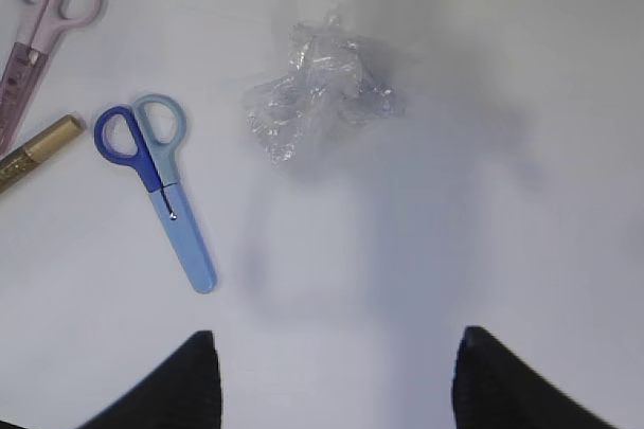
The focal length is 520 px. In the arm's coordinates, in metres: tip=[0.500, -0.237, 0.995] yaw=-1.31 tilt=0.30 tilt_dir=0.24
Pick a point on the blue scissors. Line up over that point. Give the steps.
Blue scissors: pixel (154, 161)
Spot straight below the gripper: (327, 233)
Error right in the image: about -0.105 m
Error up in the image: about 0.044 m
Image right, in the arm's axes = (cos(yaw), sin(yaw)) = (cos(-1.31), sin(-1.31)) = (0.258, -0.966)
Image up, in the arm's axes = (-sin(yaw), cos(yaw)) = (0.966, 0.258)
Move = error right * image right + error up * image up = -0.105 * (0.258, -0.966) + 0.044 * (0.966, 0.258) = (0.015, 0.113) m
Target = tip + move = (0.500, -0.237) + (0.015, 0.113) = (0.515, -0.124) m
Length of the move = sqrt(0.015^2 + 0.113^2) = 0.114 m
Lined up already (within 0.02 m)? 0.114 >= 0.02, so no
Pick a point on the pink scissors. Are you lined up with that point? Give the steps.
Pink scissors: pixel (46, 21)
Spot straight below the gripper: (327, 233)
Error right in the image: about -0.167 m
Error up in the image: about 0.126 m
Image right, in the arm's axes = (cos(yaw), sin(yaw)) = (cos(-1.31), sin(-1.31)) = (0.258, -0.966)
Image up, in the arm's axes = (-sin(yaw), cos(yaw)) = (0.966, 0.258)
Move = error right * image right + error up * image up = -0.167 * (0.258, -0.966) + 0.126 * (0.966, 0.258) = (0.079, 0.194) m
Target = tip + move = (0.500, -0.237) + (0.079, 0.194) = (0.579, -0.043) m
Length of the move = sqrt(0.079^2 + 0.194^2) = 0.209 m
Lined up (within 0.02 m)? 0.209 >= 0.02, so no
